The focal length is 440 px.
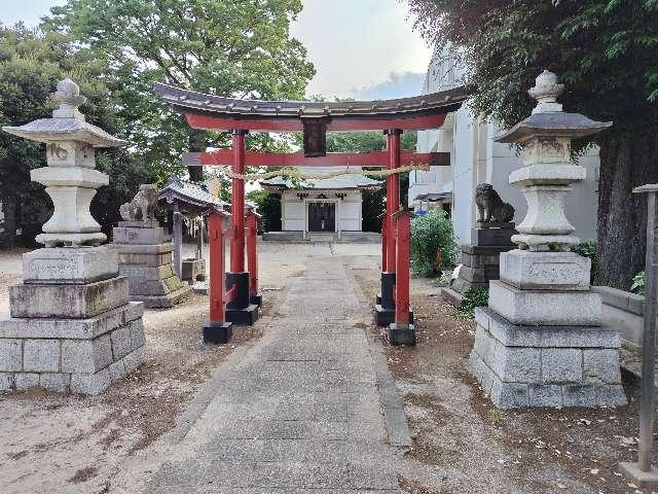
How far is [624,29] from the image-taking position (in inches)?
225

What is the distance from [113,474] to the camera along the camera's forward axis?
10.6 ft

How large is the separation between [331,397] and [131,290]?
22.6 ft

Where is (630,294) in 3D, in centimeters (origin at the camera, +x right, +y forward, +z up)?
(401, 584, -64)

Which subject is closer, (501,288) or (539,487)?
(539,487)

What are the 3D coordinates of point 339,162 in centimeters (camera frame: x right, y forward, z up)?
(21, 844, 163)

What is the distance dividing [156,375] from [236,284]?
9.48ft

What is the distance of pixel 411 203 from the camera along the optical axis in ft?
93.0

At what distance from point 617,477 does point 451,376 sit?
225 cm

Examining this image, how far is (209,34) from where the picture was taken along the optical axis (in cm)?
2198

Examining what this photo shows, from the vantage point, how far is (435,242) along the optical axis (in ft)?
45.8

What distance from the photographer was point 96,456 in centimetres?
349

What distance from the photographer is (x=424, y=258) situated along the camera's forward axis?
14328 mm

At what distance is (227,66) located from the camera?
65.0 ft

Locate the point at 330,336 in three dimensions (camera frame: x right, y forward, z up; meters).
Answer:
(0.03, 7.14, -1.44)

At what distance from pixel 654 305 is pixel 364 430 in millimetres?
2453

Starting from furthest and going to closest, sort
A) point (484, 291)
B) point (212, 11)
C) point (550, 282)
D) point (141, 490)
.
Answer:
point (212, 11) > point (484, 291) > point (550, 282) > point (141, 490)

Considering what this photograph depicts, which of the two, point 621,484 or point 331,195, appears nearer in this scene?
point 621,484

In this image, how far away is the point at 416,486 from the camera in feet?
10.1

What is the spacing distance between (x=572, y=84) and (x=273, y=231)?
30.7 m

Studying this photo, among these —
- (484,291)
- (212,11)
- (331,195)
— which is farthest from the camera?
(331,195)

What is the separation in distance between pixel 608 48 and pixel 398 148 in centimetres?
335

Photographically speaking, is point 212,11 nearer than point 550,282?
No
